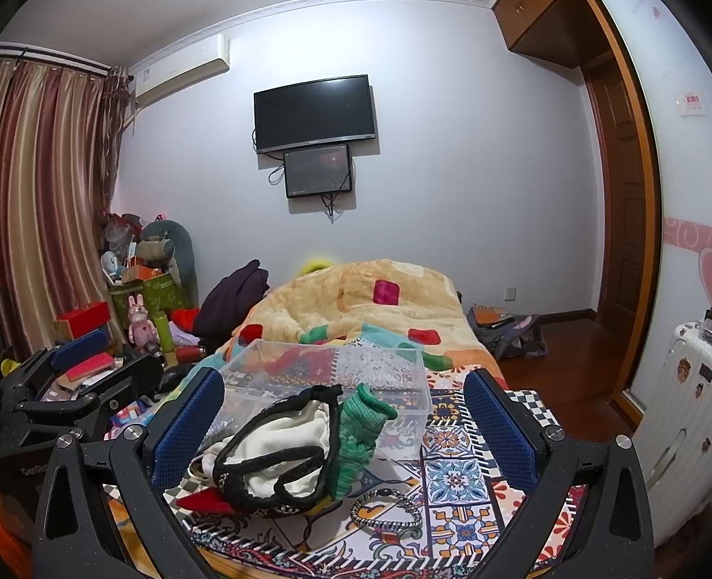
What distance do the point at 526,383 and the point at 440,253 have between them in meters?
0.943

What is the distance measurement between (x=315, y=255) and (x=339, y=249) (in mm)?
152

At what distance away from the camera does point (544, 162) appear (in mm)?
1521

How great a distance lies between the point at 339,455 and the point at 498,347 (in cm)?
149.2

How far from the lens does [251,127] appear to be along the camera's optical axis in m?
1.571

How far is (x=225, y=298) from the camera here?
101.3cm

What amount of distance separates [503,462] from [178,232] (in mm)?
2097

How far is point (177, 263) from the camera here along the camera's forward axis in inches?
64.99

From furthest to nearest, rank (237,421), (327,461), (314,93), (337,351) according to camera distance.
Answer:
(314,93), (337,351), (237,421), (327,461)

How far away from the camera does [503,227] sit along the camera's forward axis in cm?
167.4

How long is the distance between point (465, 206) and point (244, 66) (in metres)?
1.802

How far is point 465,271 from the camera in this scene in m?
1.767

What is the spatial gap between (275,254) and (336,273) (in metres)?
0.930

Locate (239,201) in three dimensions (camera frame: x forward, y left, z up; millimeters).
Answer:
(1709, 758, 582)

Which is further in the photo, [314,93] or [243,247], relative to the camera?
[243,247]

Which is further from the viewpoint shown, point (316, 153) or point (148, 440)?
point (316, 153)

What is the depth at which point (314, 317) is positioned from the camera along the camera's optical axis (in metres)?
0.909

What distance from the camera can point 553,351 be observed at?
1474 millimetres

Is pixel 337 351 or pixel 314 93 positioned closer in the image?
pixel 337 351

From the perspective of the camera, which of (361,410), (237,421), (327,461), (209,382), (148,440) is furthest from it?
(237,421)

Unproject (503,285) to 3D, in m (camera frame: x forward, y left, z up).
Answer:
(1.780, -1.007, 0.029)

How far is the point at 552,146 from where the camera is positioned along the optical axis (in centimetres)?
148.1

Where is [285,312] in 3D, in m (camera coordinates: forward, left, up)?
(0.960, 0.240, -0.077)
